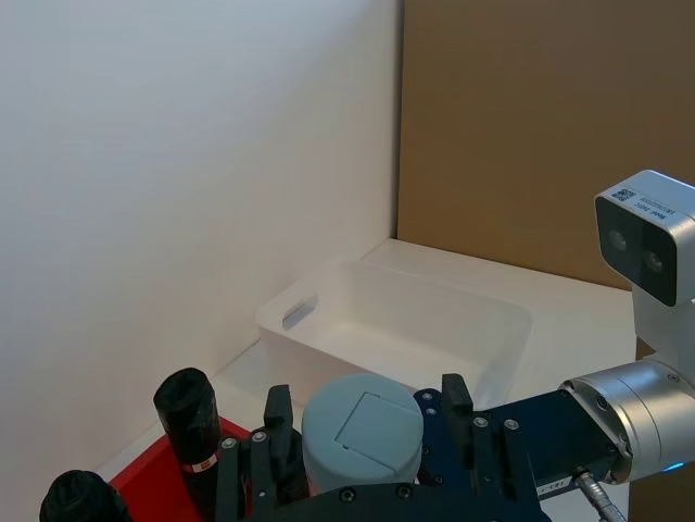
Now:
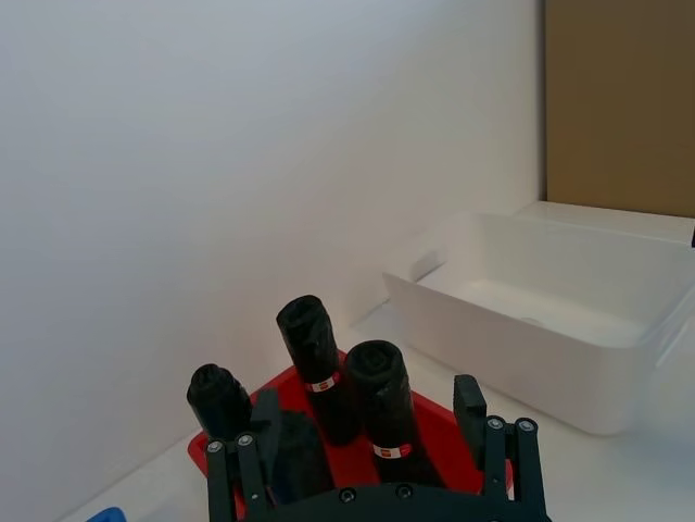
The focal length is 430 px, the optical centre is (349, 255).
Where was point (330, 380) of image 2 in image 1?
[213, 457]
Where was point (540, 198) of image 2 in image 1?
[391, 236]
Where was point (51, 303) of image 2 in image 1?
out of view
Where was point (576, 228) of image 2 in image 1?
[433, 283]
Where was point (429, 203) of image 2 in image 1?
[298, 245]
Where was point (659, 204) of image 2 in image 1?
[485, 251]
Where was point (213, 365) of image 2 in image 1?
[76, 472]
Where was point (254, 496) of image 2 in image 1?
on the gripper
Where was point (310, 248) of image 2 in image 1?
[177, 298]
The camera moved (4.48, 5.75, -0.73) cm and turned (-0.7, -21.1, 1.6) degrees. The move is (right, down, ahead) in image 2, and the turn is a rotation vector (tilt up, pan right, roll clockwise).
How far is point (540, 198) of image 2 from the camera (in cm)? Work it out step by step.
Same point in image 1: (391, 236)
Lens distortion: small
Corrected for the turn = (391, 236) rotated by (0.7, 21.1, -1.6) degrees = (564, 225)
Shift in y = 225 - 198 = 27 px
Pixels from centre = 225 - 255 = -30 px
Depth = (focal length * move down - pixels from centre * move ahead) / shift = (430 * 5.75 - (-30) * (-0.73)) / 27 = (2472.5 - 21.9) / 27 = 2450.6 / 27 = 90.8 cm
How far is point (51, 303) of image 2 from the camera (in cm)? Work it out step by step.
Same point in image 1: out of view, so can't triangulate
Depth ~ 38.8 cm
